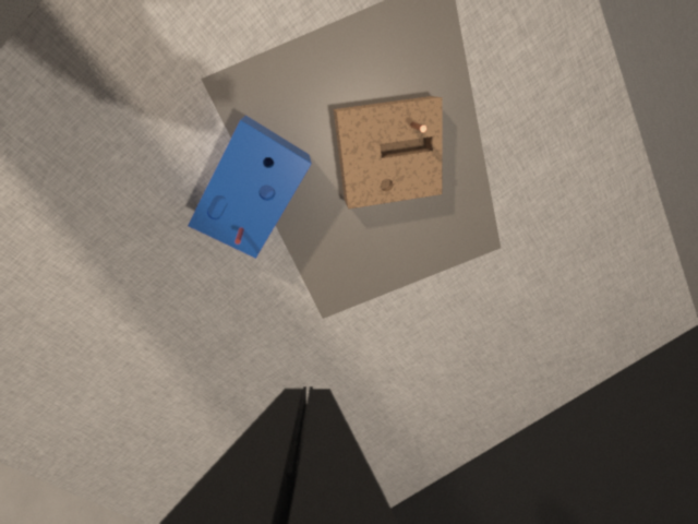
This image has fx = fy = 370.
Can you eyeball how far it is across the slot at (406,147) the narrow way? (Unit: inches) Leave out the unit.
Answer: 0.6
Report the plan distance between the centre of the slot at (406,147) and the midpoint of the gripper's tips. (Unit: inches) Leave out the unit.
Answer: 4.8
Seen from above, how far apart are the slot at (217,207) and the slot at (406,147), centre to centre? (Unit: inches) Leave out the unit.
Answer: 8.0
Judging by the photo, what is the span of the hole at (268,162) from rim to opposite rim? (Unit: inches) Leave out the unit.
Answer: 0.4
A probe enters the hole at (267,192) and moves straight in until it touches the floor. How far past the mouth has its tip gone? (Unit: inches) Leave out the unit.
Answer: 0.3
